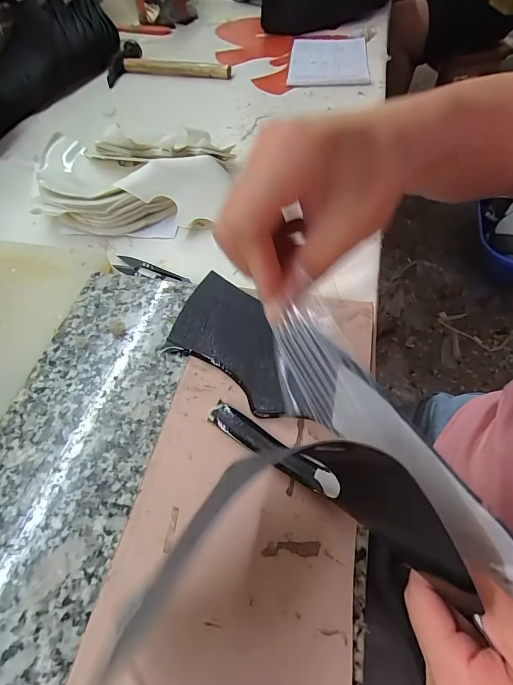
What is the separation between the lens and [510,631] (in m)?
0.16

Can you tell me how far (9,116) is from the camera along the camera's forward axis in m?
0.62

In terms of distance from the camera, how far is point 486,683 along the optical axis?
5.98 inches

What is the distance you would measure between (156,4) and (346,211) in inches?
38.27

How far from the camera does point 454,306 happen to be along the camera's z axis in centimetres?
128.4

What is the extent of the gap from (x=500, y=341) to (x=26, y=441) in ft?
4.33

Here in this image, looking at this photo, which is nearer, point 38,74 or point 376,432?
point 376,432

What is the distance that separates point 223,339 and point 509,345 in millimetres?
1208

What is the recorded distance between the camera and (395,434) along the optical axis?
0.20 meters

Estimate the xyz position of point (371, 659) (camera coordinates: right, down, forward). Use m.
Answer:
(0.086, 0.235, 0.272)

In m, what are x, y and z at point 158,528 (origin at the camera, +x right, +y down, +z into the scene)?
(-0.062, 0.118, 0.232)

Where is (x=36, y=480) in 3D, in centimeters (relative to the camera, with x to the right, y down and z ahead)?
(-15.4, 9.6, 25.7)

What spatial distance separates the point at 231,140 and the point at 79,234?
0.924 ft

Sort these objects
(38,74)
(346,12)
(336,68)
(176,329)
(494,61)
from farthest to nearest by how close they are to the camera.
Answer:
1. (494,61)
2. (346,12)
3. (336,68)
4. (38,74)
5. (176,329)

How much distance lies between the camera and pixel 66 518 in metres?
0.24

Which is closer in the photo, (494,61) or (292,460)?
(292,460)

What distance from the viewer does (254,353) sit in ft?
0.92

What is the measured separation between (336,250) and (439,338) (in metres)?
1.15

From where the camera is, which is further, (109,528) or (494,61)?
(494,61)

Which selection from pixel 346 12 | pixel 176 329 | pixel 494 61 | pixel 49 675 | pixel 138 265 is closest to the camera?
pixel 49 675

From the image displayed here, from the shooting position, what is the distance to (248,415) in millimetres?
275

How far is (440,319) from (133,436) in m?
1.19

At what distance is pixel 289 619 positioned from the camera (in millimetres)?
206
